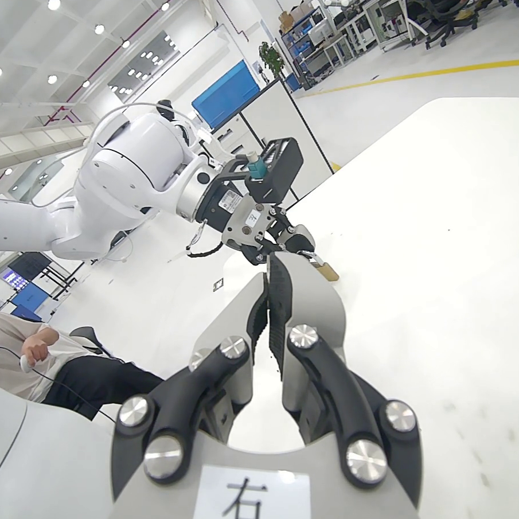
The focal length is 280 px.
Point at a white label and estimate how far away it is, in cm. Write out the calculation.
Position in the image: (255, 505)
Endpoints: (196, 500), (310, 509)
Size in pixels = √((310 − 196)² + (509 − 500)²) = 114 px
Actual size ≈ 2.3 cm
Distance = focal length × actual size / size in pixels = 280 × 2.3 / 114 = 5.6 cm
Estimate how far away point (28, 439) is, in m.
0.31
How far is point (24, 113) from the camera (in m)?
4.70
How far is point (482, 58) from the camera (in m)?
2.10
